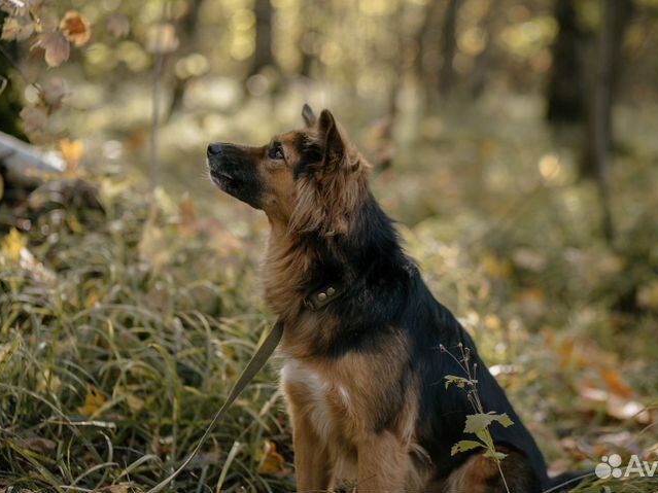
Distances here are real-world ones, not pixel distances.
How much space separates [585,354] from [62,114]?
5413 millimetres

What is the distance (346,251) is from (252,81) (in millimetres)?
16433

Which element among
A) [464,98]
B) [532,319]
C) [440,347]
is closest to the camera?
[440,347]

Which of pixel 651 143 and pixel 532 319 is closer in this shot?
pixel 532 319

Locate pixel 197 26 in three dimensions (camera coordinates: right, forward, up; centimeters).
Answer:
(-283, 1655, 472)

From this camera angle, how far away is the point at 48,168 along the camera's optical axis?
534 cm

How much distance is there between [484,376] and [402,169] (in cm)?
988

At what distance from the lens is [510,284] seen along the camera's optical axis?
7.99 meters

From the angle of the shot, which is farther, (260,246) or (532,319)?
(532,319)

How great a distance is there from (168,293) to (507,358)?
233cm

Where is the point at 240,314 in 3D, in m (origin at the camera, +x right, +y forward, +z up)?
(-0.55, 4.83, -0.43)

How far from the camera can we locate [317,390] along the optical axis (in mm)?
3221

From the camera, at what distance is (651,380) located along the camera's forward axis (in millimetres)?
5942

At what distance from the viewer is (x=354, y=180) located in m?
3.38

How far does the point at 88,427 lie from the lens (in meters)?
3.70

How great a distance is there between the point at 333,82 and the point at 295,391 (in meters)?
25.0

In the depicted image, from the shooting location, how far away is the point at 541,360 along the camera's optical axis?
5.69 meters

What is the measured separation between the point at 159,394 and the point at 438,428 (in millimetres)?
1439

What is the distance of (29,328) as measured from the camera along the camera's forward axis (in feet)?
14.2

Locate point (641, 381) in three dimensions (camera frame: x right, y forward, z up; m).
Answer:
(2.43, 5.98, -1.05)

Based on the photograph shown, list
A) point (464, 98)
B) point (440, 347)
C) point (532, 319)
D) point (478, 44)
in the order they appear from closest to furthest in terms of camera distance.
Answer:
point (440, 347) → point (532, 319) → point (464, 98) → point (478, 44)

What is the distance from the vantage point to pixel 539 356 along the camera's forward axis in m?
5.58

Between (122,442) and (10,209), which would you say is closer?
(122,442)
